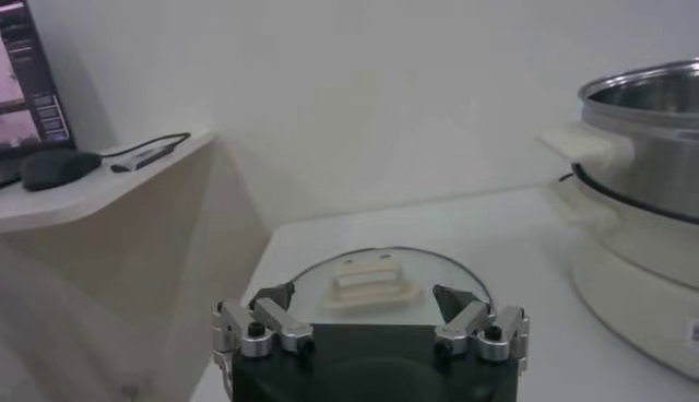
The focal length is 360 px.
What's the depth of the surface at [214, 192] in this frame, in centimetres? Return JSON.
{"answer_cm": 70.5}
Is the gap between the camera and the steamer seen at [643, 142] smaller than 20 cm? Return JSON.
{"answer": false}
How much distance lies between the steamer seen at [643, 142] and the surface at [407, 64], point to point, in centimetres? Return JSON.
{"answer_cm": 40.0}
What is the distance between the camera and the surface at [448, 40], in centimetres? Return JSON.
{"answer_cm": 57.2}
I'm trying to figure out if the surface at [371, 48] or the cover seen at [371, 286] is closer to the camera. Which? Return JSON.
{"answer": "cover seen at [371, 286]"}
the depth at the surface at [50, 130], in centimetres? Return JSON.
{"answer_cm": 60.9}
